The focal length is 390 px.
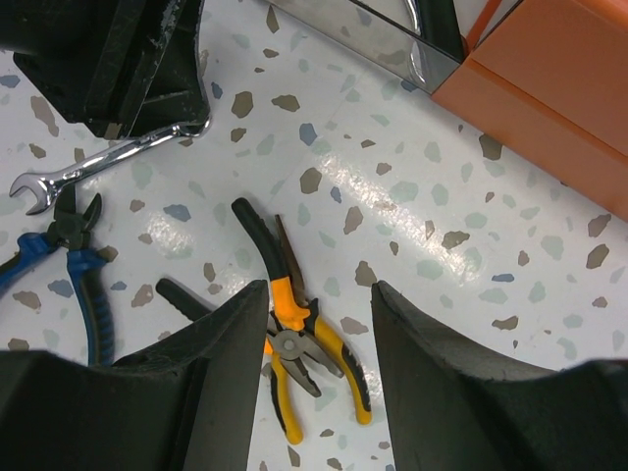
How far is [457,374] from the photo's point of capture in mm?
60

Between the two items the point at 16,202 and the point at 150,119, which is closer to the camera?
the point at 150,119

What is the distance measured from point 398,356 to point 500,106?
0.179 meters

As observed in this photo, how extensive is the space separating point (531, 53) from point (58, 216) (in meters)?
0.290

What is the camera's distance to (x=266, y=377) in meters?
0.284

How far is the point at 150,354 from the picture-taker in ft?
0.254

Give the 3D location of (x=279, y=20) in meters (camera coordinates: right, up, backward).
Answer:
(-0.030, 0.153, -0.265)

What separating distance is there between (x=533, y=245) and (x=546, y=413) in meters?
0.271

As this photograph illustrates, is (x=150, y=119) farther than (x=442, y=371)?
Yes

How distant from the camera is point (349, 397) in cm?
28.6

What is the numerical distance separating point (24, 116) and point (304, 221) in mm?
212

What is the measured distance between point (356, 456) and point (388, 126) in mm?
245

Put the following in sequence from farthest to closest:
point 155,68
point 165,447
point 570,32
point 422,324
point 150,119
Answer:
1. point 150,119
2. point 155,68
3. point 570,32
4. point 422,324
5. point 165,447

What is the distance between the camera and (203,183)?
10.77 inches

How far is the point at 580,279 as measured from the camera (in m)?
0.280

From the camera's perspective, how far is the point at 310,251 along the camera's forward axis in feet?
0.910

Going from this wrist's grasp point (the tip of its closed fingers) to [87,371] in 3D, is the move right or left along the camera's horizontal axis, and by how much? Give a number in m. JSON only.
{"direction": "left", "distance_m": 0.024}

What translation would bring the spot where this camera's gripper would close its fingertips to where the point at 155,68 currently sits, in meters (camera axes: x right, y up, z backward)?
(-0.074, 0.097, -0.024)

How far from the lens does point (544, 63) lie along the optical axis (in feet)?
0.529

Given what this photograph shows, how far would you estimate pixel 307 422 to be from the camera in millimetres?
287

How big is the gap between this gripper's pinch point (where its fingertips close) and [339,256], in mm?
129

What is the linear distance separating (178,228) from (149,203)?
2.7cm

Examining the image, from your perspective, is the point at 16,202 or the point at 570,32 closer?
the point at 570,32

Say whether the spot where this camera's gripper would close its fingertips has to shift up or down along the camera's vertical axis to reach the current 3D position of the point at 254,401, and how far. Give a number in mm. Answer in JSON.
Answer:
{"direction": "down", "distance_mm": 33}

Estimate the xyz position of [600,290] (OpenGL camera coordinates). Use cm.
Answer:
(20.4, -3.6, -28.0)

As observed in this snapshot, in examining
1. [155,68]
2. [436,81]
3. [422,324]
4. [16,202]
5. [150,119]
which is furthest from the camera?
[16,202]

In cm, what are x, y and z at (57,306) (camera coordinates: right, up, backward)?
(-19.4, -4.8, -28.0)
